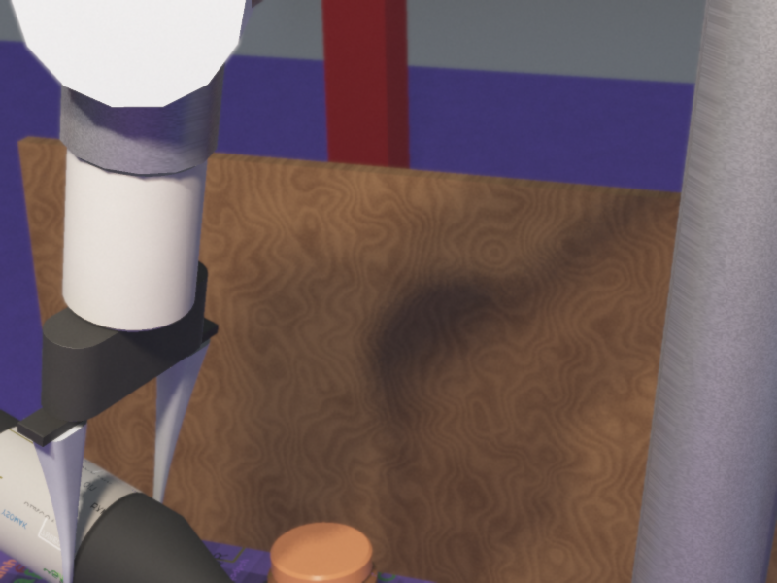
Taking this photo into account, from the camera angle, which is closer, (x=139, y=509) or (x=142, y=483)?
(x=139, y=509)

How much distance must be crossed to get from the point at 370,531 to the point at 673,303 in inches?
35.72

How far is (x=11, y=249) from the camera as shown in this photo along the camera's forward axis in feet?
12.37

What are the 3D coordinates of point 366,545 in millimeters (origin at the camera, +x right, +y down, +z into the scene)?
(-14, 166, 915)

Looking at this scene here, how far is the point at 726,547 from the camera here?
0.65m

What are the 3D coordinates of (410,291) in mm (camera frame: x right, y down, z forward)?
(21, 0, 1362)

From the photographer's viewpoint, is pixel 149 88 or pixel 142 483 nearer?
pixel 149 88

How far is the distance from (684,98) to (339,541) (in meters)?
4.32

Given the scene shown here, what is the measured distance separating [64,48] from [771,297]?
31.0 centimetres

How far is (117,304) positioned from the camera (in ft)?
1.90

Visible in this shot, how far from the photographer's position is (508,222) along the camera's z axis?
1.30m

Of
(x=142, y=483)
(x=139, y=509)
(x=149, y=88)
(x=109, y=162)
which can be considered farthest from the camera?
(x=142, y=483)

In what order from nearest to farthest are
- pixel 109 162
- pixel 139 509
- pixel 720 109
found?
pixel 109 162, pixel 720 109, pixel 139 509

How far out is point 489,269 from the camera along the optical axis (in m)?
1.32

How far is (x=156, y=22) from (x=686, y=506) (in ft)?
1.08

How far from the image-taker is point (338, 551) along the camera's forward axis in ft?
2.98

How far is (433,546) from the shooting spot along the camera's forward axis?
1.47 meters

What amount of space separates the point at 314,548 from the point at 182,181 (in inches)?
16.36

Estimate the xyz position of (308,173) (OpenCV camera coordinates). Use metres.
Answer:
(-0.077, -0.114, 1.350)

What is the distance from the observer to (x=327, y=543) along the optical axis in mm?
918

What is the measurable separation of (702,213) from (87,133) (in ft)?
0.85

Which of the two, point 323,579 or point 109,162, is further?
point 323,579

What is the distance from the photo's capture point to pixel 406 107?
3.68m
